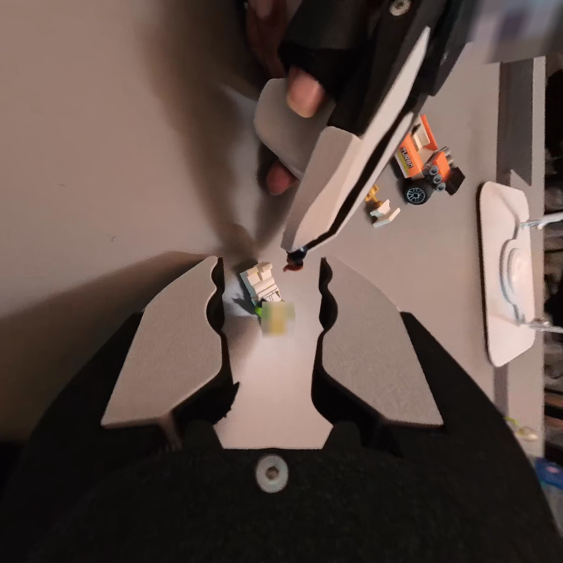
Measured from the camera, the closer of the point at <446, 207> and the minifigure near <261, 286> is the minifigure near <261, 286>.
The range from the camera to the point at <107, 46> is 11.8 cm.
The point at <79, 239> lies at roughly 11.2 cm from the camera.
Measured point to point, the point at <79, 239> and the minifigure near <261, 286> are 8.6 cm apart.
Between the point at <194, 384> and the point at <537, 298>, the object deeper in the scene is the point at <537, 298>.
A straight line from the point at <446, 207> to the point at <537, 298> would be 30.2 cm long.
Along the camera's viewing axis, the point at <153, 411> is 6.2 cm out.
